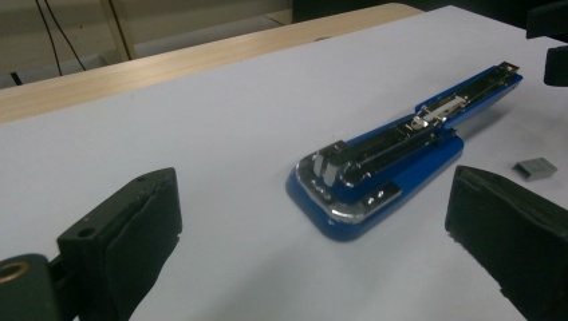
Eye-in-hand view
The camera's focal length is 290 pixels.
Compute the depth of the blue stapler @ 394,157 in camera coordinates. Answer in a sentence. Seen from the camera, the blue stapler @ 394,157 lies at a depth of 17.5 centimetres.
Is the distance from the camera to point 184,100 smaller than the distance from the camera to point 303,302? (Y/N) N
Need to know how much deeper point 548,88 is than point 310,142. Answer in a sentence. In this image, point 548,88 is behind point 310,142 by roughly 7.9 centimetres.
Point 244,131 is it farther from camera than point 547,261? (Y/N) Y
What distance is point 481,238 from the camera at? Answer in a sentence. In this image, the depth of point 481,238 is roughly 7.7 centimetres.
